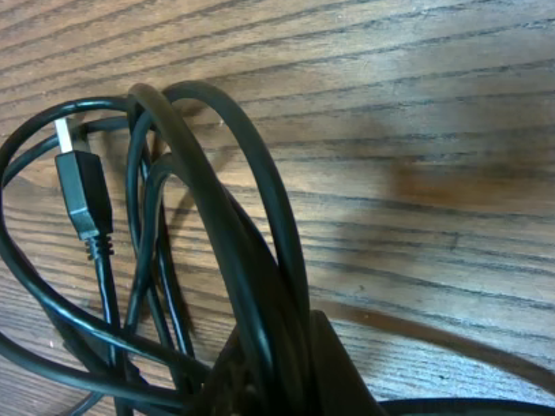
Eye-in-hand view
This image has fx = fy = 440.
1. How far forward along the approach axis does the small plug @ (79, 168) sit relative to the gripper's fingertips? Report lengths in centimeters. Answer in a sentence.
The axial distance from the jaws to the small plug @ (79, 168) is 6.0 centimeters.
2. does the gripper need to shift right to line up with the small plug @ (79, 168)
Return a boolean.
False
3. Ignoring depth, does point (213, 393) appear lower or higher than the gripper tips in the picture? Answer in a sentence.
Point (213, 393) is lower in the picture.
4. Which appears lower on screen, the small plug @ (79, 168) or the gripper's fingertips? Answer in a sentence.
In the image, the gripper's fingertips appear lower than the small plug @ (79, 168).
